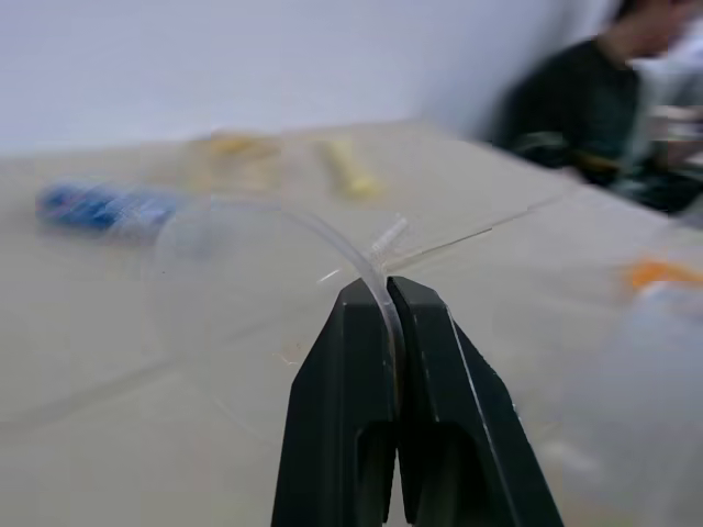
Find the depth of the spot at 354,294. 3.1 inches
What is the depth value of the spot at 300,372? 2.7 inches
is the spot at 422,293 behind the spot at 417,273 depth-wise no
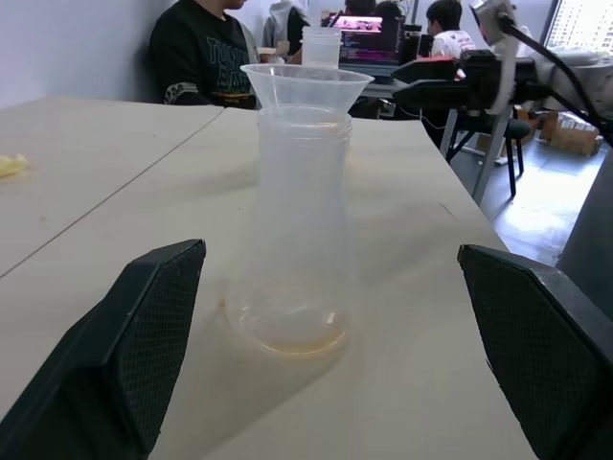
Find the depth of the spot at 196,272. 3.7 inches
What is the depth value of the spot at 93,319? 2.5 inches
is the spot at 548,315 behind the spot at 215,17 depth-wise no
